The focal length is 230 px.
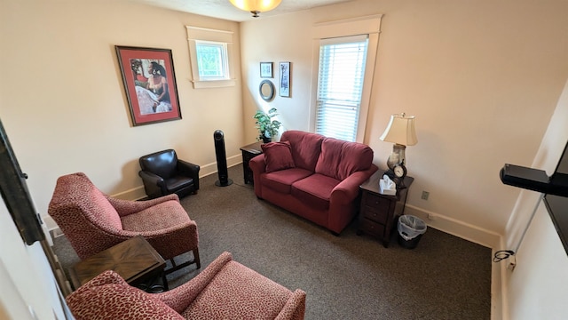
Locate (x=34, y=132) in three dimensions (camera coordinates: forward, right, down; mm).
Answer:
(2367, -2570, -278)

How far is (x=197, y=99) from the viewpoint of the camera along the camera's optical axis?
3672 millimetres

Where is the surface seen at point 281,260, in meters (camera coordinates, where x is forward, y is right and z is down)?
(2.26, -0.02, 0.98)

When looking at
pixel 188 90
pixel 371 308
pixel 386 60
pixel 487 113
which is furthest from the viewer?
pixel 188 90

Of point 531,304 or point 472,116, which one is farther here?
point 472,116

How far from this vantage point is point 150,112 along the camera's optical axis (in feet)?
10.4

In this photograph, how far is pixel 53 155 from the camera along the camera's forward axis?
2.52 metres

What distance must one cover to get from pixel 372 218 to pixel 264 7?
2169mm

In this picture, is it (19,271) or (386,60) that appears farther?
(386,60)

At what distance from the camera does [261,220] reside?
9.39 ft

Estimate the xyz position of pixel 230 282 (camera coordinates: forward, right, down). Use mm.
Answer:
(1428, -333, 757)

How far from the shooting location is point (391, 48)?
2.55 metres

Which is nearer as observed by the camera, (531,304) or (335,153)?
(531,304)

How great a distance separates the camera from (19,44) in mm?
2148

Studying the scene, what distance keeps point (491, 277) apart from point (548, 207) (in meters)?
1.01

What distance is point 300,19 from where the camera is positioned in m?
3.20

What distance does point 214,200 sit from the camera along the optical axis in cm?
327

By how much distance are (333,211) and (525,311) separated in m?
1.46

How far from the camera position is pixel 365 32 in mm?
2652

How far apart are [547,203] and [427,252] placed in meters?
1.13

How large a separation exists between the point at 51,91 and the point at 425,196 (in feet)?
13.9

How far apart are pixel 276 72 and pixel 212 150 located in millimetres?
1750

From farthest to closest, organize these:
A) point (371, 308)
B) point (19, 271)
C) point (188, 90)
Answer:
1. point (188, 90)
2. point (371, 308)
3. point (19, 271)
